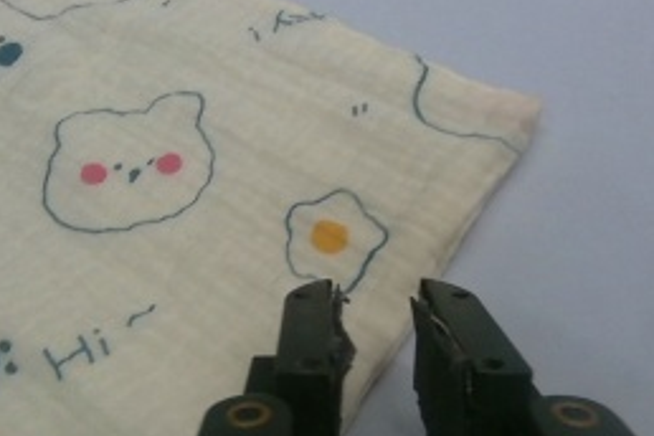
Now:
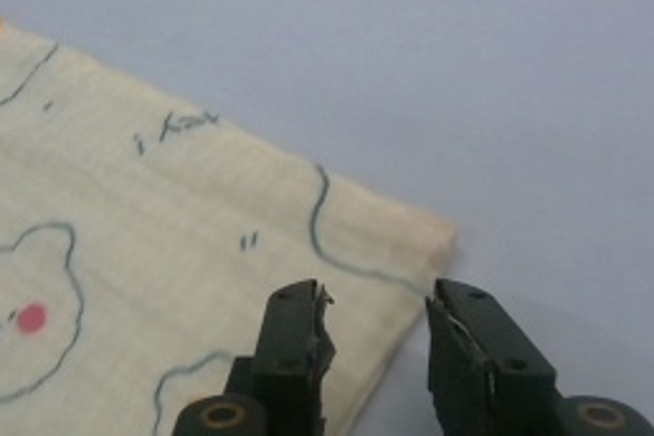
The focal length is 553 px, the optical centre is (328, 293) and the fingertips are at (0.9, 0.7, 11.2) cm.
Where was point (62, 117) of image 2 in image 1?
[181, 11]
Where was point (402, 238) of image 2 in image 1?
[495, 108]
